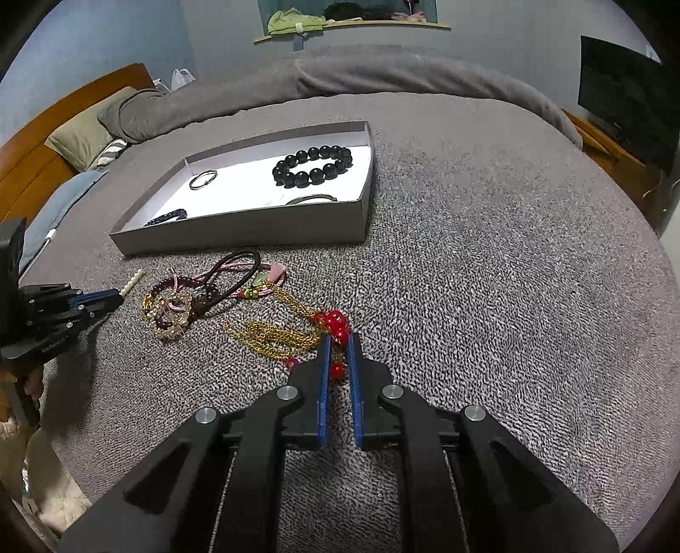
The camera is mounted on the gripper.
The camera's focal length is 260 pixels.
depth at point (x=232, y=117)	62.4cm
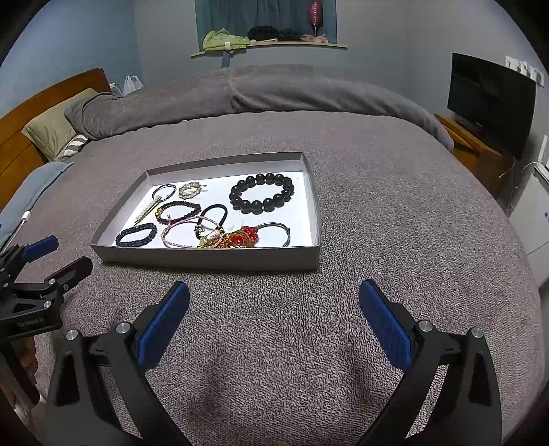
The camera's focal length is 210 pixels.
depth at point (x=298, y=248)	18.1cm
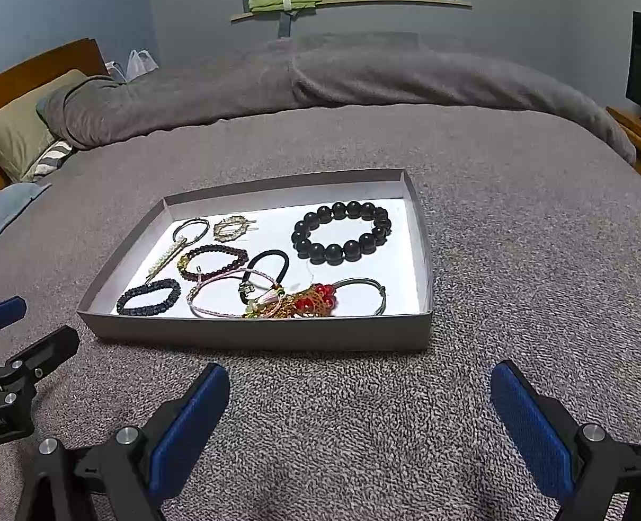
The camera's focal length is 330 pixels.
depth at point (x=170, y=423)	7.4cm
